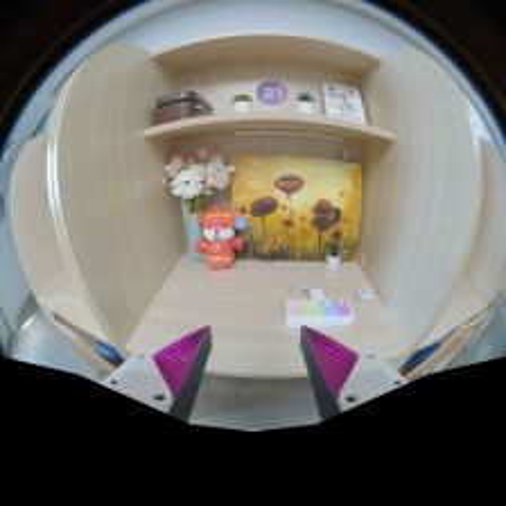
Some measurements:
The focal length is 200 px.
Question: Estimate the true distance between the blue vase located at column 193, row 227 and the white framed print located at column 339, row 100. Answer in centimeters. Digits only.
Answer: 73.9

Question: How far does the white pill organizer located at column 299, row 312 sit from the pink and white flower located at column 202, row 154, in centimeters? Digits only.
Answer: 58.5

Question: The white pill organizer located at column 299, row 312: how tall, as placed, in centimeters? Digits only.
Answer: 3.7

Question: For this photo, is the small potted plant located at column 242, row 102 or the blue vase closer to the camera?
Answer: small potted plant

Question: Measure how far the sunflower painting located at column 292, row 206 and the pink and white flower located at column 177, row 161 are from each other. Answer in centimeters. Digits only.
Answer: 44.1

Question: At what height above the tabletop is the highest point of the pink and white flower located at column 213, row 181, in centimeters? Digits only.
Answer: 34.0

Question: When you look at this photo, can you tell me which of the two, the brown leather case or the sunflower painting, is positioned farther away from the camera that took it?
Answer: sunflower painting

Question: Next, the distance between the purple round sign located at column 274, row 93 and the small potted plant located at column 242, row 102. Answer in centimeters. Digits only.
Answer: 21.6

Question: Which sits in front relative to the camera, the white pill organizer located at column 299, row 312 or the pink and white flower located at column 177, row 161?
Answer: white pill organizer

